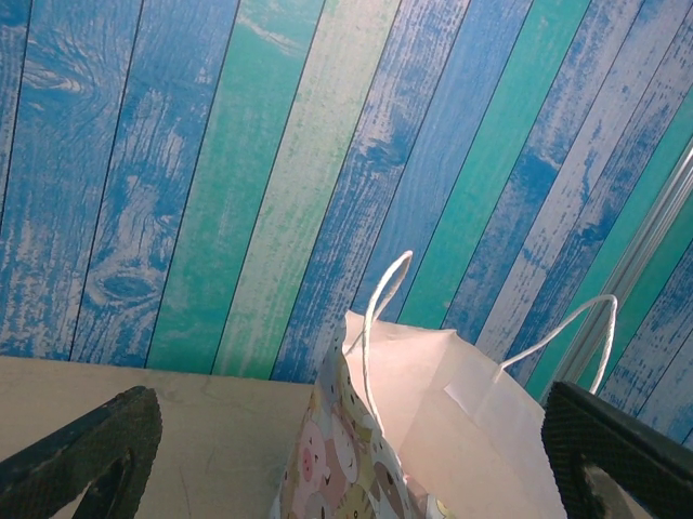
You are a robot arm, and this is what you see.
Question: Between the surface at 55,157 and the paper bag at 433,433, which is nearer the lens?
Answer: I'd say the paper bag at 433,433.

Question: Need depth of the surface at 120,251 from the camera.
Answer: Somewhere near 21.5 in.

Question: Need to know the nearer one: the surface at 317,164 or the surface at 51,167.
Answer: The nearer one is the surface at 51,167.

